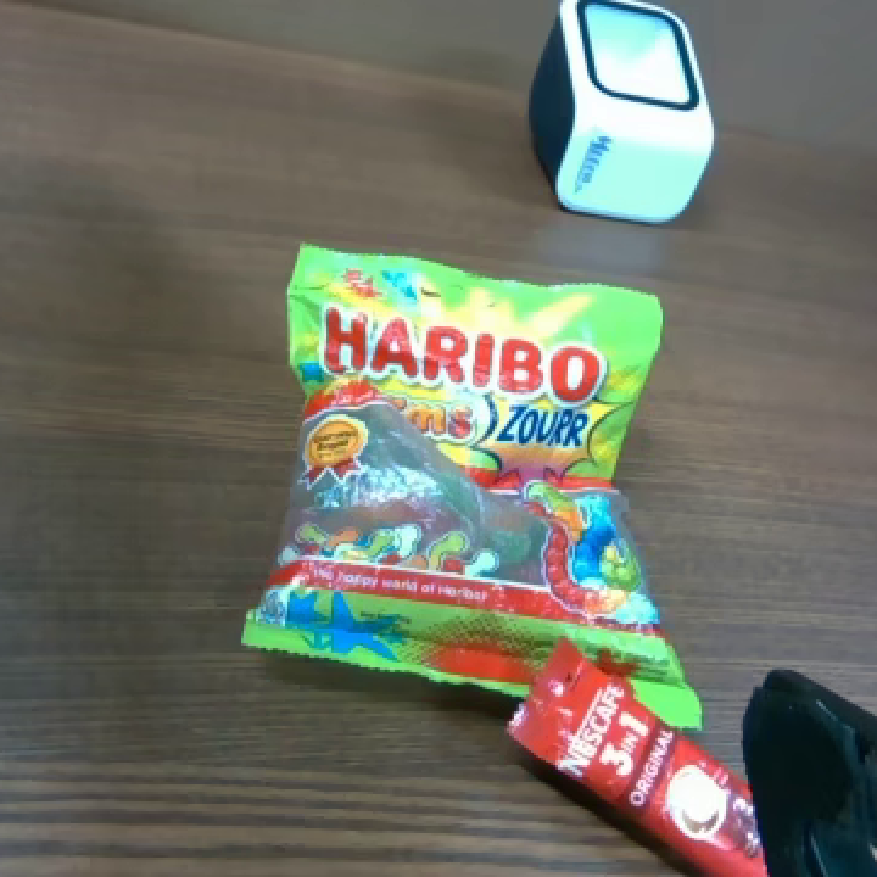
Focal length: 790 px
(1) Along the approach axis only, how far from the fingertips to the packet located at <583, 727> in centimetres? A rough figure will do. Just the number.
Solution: 9
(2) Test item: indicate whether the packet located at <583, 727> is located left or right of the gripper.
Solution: right
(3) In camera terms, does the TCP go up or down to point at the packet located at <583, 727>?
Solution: down
